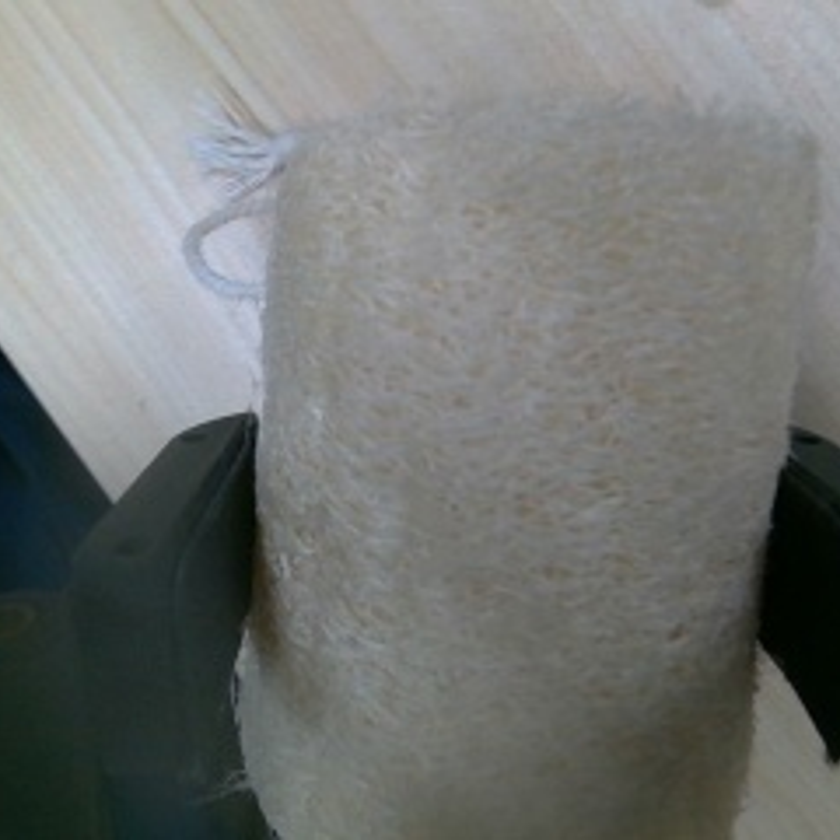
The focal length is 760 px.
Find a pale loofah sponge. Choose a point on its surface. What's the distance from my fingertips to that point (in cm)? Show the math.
Where the fingertips would meet: at (482, 463), depth ≈ 11.2 cm
Pale loofah sponge: at (540, 264), depth ≈ 6.4 cm
Forward = object depth - fingertip depth = 6.4 - 11.2 = -4.8 cm
Right of the fingertips ≈ 0.1 cm
Down from the fingertips ≈ -2.0 cm
Total distance = √(forward² + right² + down²) = √((-4.8)² + 0.1² + (-2.0)²) = 5.2 cm
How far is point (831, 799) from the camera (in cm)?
12.9
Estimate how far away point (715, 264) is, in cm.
6.6
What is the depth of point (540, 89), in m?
0.116
